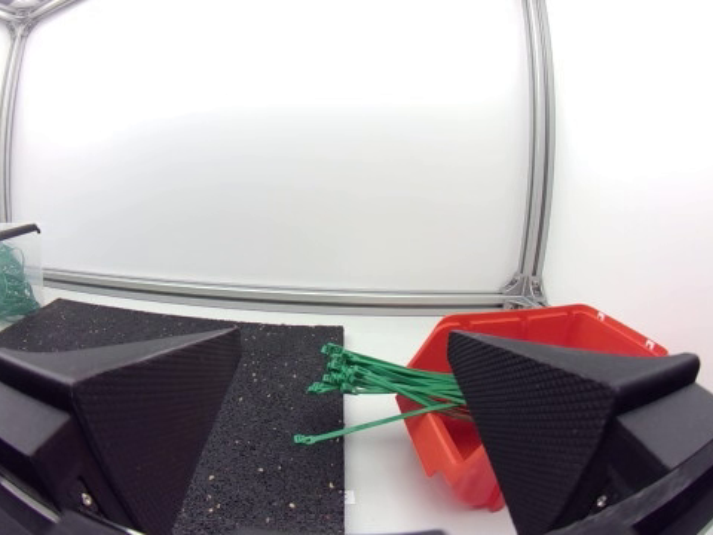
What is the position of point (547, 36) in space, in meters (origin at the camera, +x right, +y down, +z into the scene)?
(0.383, -0.448, 0.471)

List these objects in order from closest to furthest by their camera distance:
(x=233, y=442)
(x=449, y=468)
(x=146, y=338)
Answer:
(x=449, y=468), (x=233, y=442), (x=146, y=338)

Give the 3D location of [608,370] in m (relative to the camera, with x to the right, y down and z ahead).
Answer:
(0.044, 0.019, 0.045)

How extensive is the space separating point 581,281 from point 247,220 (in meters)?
0.609

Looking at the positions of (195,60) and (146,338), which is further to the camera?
(195,60)

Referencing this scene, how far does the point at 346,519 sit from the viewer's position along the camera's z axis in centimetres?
20.8

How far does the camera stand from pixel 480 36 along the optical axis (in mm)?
523

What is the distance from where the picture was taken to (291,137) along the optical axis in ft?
1.884

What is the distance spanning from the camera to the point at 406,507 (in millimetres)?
221

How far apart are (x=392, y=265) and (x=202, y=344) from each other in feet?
1.883

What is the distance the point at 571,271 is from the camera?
0.505 m

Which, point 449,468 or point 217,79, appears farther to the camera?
point 217,79

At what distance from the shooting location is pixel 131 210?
0.593m

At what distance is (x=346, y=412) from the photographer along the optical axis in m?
0.337

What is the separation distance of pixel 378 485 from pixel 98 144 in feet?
2.631

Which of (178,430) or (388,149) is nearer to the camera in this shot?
(178,430)

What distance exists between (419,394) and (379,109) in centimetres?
49.5

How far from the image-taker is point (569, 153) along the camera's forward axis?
1.599 feet

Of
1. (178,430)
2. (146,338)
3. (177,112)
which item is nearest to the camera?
(178,430)

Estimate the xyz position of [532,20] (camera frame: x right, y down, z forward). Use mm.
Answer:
(363, -494, 477)

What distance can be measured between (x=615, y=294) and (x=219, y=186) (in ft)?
2.297

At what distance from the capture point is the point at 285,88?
0.548 meters

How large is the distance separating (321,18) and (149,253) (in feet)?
1.936
